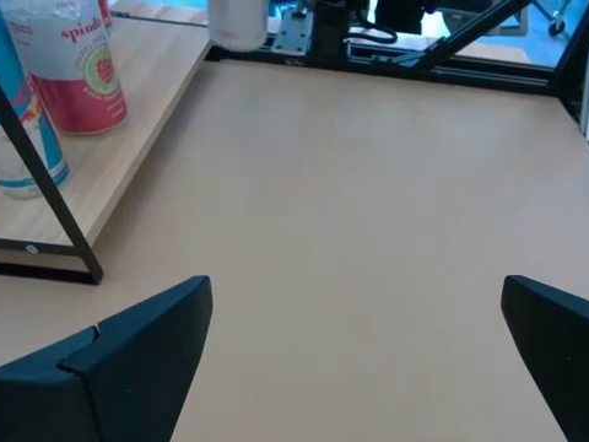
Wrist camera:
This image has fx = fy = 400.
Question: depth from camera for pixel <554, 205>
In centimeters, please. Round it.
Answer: About 42 cm

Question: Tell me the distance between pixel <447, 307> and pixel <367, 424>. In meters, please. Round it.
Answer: About 0.12 m

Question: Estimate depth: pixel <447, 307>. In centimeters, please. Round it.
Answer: About 33 cm

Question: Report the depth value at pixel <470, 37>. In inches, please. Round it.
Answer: About 21 in

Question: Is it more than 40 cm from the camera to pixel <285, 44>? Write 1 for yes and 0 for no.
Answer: 1

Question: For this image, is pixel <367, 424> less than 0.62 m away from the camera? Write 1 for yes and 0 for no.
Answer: 1

